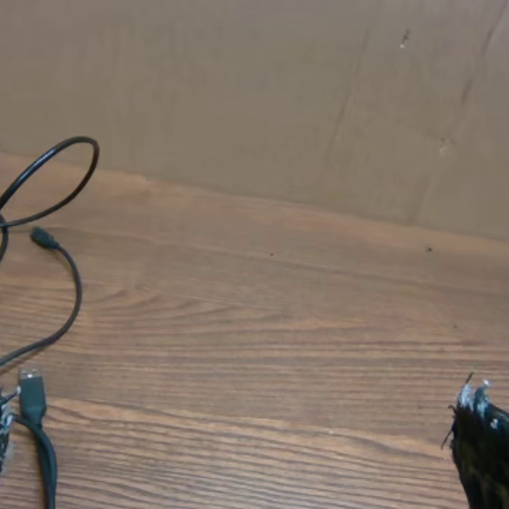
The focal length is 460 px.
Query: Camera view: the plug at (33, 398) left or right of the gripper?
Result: Left.
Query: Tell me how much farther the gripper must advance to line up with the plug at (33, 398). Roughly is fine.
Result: 14 cm.
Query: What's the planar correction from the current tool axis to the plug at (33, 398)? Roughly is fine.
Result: 12 cm to the left / 13 cm down.
